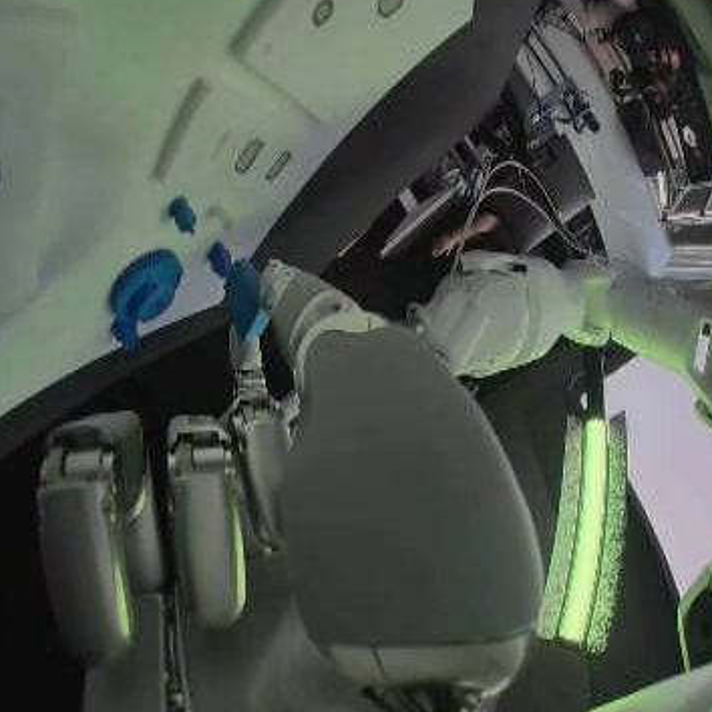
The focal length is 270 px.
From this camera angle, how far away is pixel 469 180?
4.307 feet

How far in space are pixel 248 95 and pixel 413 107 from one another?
0.730 ft

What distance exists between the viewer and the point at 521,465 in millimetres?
2084

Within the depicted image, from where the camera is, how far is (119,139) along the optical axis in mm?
74

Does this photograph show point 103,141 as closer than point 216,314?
Yes

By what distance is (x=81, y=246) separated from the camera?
9.2cm

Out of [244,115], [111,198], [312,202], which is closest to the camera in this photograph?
[111,198]

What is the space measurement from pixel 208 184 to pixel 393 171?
0.352m

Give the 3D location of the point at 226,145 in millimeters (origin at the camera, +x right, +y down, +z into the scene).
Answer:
(-71, -101, 129)

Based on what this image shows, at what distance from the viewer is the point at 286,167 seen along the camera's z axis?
0.201 m

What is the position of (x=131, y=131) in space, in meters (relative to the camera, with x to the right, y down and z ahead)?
(-0.092, -0.083, 0.077)

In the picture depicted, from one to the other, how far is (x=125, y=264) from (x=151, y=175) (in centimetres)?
6.1

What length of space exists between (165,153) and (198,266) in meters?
0.131

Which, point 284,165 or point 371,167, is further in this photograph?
point 371,167

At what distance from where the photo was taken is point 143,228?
0.427 feet

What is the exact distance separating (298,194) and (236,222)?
3.05 inches

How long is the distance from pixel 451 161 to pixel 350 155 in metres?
1.523

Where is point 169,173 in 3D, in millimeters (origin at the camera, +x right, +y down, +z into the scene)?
(-94, -81, 111)

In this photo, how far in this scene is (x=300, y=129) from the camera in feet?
0.561

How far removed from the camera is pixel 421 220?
1.494m

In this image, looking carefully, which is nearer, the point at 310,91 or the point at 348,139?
the point at 310,91

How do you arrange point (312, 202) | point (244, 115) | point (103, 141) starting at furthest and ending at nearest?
point (312, 202) → point (244, 115) → point (103, 141)

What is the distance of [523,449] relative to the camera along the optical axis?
2.156 metres
